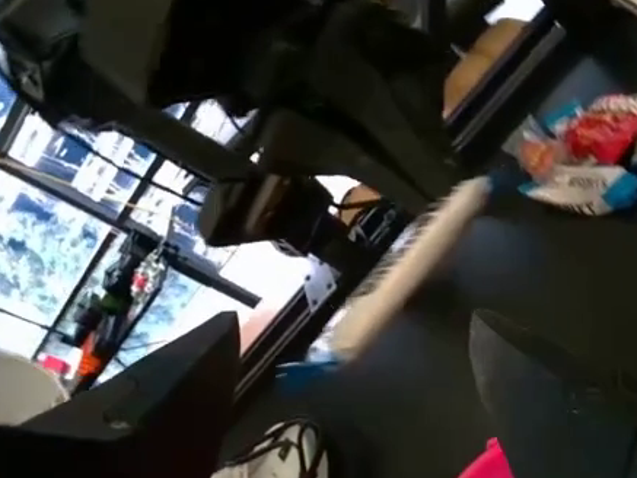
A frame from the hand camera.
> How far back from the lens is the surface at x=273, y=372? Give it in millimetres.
Estimated at 625 mm.
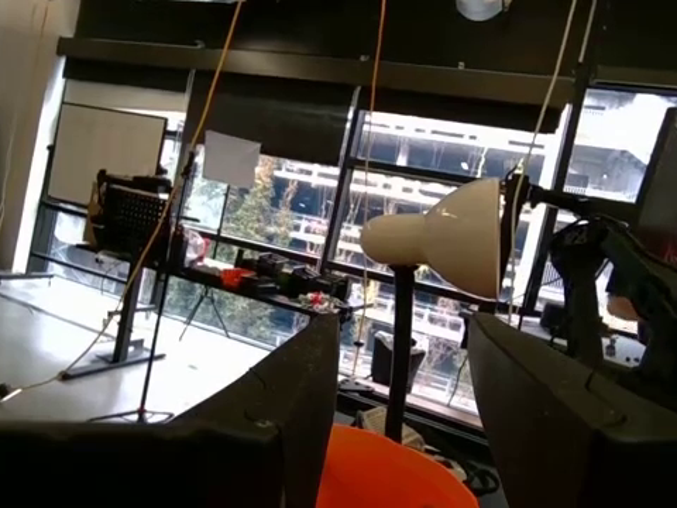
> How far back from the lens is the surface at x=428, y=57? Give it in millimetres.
Estimated at 3031 mm.
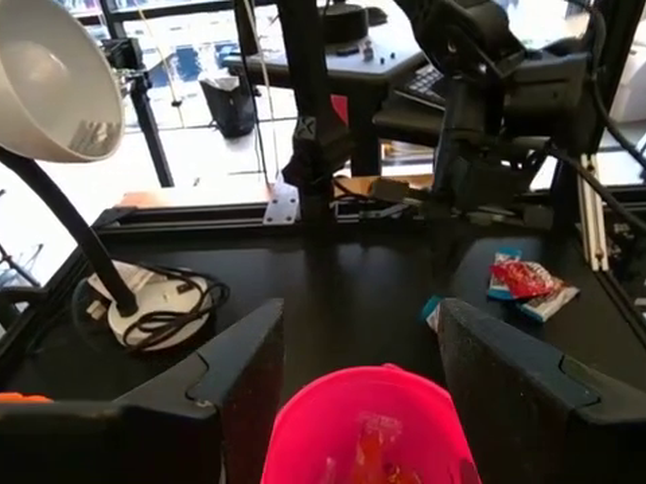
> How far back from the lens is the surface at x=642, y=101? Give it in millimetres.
Estimated at 2733 mm.
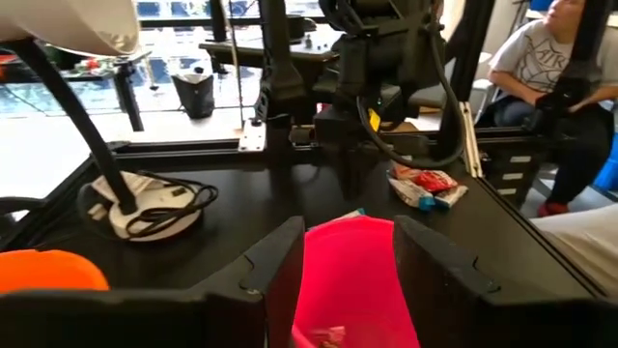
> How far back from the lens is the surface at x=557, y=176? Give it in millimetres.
Estimated at 1654 mm.
